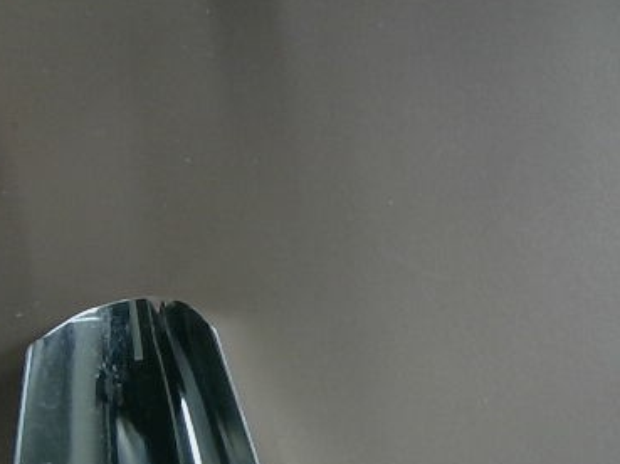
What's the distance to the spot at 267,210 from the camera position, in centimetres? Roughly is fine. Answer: ~30cm
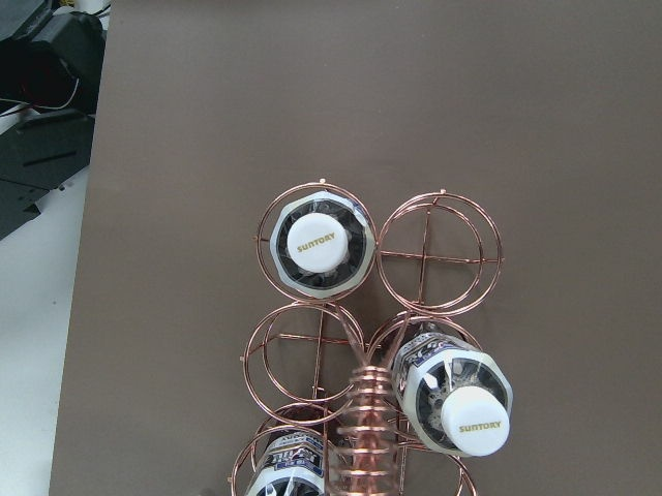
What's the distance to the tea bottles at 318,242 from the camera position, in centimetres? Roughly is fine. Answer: ~24cm
